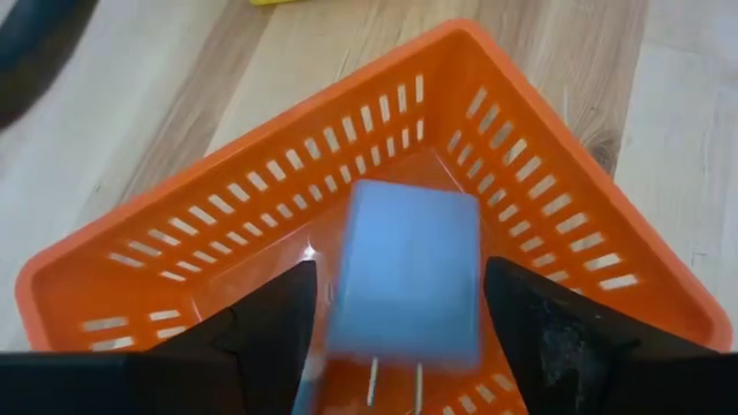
Would the centre of the photo get closer to the orange basket @ x=208, y=248 if the orange basket @ x=208, y=248 were nudged slightly rightward?
Answer: yes
Which side edge of the image is the orange basket @ x=208, y=248 not close to, left or right?
Answer: right
